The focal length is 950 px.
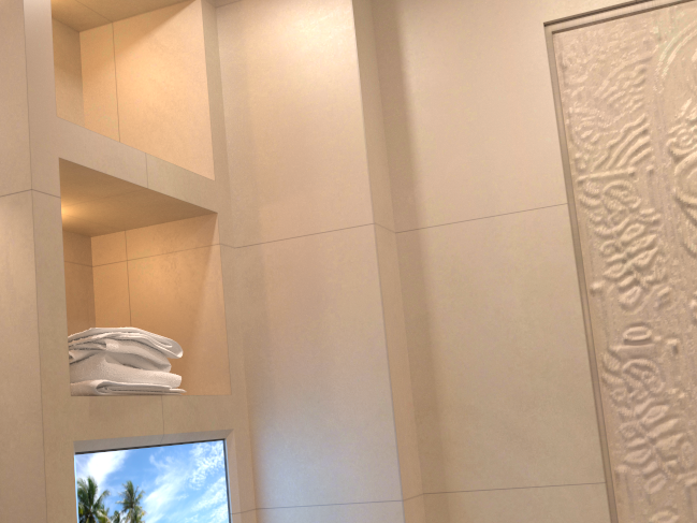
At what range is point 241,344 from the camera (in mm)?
2328

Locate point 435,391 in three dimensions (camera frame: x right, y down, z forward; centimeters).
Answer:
(21, 31, 230)

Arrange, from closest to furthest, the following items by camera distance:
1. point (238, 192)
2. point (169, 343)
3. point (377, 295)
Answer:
1. point (169, 343)
2. point (377, 295)
3. point (238, 192)

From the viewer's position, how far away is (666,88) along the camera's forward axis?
2.22 metres

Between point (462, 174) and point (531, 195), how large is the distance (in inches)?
7.0

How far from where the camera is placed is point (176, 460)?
6.60 ft

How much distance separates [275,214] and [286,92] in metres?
0.31

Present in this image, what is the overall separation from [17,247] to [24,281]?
0.21 feet

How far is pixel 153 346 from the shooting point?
1987 millimetres

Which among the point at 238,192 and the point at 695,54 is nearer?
the point at 695,54

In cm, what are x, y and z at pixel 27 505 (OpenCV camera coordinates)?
(-55, 41, 159)

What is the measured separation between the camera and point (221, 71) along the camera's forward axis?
2453 mm

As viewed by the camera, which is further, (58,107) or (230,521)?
(58,107)

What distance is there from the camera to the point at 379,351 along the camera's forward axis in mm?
2202

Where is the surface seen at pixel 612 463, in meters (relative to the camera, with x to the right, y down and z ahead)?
(0.59, 0.45, 2.15)

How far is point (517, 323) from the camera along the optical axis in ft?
7.37

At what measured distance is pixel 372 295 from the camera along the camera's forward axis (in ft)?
7.31

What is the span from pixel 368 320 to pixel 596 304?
0.52 meters

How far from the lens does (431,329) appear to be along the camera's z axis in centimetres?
232

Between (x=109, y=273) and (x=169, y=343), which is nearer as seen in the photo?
(x=169, y=343)

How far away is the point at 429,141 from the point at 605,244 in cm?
50

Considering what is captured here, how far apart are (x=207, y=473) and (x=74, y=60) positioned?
1.15 metres

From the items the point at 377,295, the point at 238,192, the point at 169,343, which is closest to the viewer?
the point at 169,343
